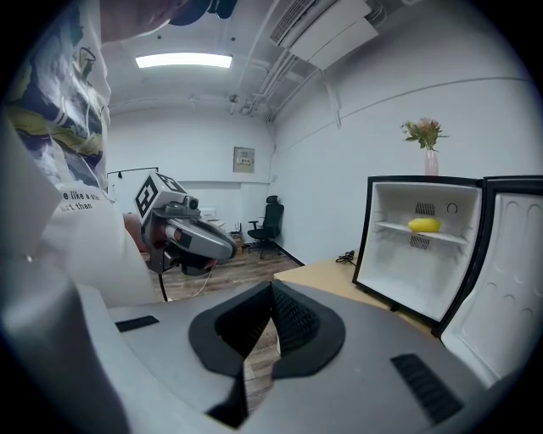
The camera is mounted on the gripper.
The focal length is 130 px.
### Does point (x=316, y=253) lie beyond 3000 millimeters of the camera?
No

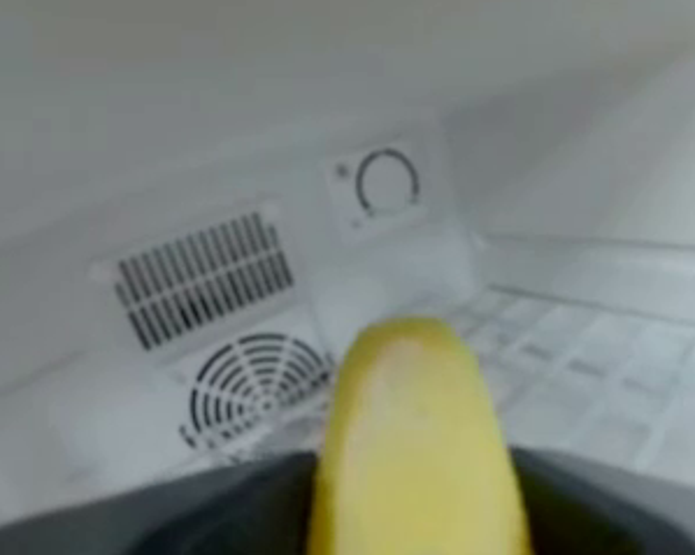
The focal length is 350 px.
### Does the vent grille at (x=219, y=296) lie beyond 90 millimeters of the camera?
Yes

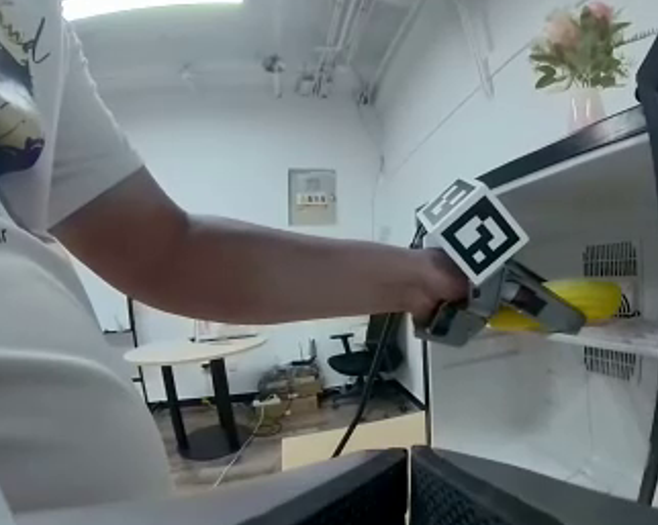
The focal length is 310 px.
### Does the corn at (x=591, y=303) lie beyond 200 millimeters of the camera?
Yes

